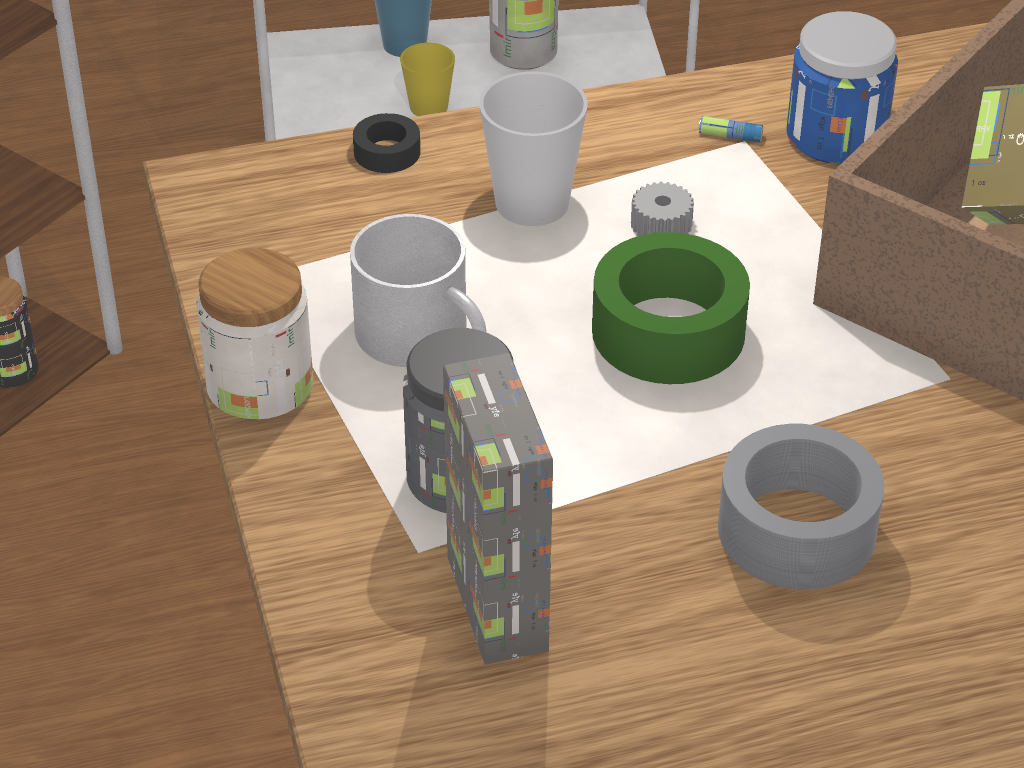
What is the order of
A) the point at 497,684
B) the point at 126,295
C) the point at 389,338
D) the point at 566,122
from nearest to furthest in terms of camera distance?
the point at 497,684
the point at 389,338
the point at 566,122
the point at 126,295

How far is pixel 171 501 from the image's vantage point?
2.821 m

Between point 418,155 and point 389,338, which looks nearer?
point 389,338

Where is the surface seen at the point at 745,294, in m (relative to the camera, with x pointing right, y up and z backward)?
(0.166, 0.064, -1.608)

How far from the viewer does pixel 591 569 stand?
4.861 ft

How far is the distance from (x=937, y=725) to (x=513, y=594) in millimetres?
272

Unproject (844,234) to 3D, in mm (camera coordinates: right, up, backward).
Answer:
(237, 107, -1615)

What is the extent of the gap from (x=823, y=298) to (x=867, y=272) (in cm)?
5.2

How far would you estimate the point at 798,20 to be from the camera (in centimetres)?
359.4

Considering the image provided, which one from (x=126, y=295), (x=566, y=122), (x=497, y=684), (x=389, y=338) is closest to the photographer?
(x=497, y=684)

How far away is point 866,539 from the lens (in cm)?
146.4

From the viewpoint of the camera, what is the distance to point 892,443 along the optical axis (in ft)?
5.145

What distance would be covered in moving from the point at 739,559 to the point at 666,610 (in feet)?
0.206

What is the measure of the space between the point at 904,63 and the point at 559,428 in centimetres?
52.9

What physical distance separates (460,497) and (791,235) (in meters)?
0.454

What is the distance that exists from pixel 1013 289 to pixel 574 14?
1.590 m

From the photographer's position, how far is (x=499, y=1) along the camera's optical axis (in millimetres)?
2898

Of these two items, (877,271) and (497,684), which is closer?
(497,684)

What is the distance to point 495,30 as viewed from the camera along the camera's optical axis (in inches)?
115.58

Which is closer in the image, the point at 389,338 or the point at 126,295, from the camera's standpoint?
the point at 389,338

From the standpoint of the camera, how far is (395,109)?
9.503 ft

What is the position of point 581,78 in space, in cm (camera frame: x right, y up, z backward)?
(9.0, 39.7, -294.7)

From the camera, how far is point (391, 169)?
5.858 feet
